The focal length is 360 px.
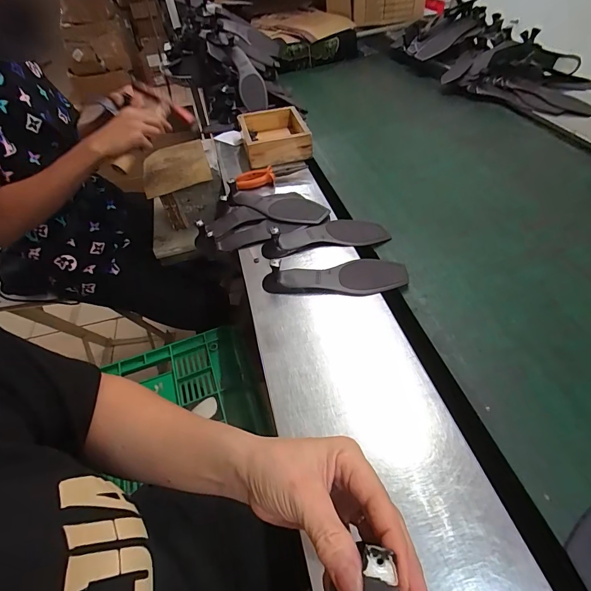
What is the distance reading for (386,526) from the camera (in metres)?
0.214

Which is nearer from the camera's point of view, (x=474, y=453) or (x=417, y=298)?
(x=474, y=453)

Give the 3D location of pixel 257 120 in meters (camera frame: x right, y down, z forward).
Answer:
(-0.104, -0.469, 0.960)

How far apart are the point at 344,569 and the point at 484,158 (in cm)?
88.8

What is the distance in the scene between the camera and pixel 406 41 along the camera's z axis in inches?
55.11

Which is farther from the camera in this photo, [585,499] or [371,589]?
[585,499]

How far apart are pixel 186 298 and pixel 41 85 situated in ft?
1.907

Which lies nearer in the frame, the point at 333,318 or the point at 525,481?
the point at 525,481

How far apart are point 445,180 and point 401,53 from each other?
0.992 metres

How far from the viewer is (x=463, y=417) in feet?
1.416

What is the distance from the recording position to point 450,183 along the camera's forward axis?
0.773 meters

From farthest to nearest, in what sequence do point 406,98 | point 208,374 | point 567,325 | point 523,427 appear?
point 406,98 → point 208,374 → point 567,325 → point 523,427

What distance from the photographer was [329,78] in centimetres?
152.9

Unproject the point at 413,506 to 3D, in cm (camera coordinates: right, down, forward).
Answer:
(11.6, 20.7, 36.3)

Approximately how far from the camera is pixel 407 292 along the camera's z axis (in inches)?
22.57

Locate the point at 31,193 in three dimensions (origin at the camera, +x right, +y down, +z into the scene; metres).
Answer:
(-0.490, -0.189, 0.659)

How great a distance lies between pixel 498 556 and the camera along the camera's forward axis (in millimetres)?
333

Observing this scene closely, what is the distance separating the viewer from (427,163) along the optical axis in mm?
835

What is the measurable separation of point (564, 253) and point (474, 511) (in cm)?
46.4

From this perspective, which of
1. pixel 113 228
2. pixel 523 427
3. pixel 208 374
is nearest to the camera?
pixel 523 427

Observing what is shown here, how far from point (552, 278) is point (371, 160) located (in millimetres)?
459

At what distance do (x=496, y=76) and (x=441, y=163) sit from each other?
46.1 cm

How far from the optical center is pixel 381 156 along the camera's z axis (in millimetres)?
854
